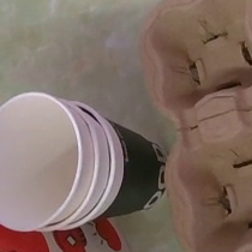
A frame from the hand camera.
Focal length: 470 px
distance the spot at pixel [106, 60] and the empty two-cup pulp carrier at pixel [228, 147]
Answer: roughly 18.2 cm
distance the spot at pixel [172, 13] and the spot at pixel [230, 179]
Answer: roughly 13.8 cm
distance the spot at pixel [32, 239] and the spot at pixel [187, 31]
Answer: roughly 19.9 cm
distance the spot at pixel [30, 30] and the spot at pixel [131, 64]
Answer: roughly 14.6 cm
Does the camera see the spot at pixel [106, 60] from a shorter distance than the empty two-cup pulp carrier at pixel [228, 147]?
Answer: no
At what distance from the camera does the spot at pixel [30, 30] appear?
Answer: roughly 53.3 cm
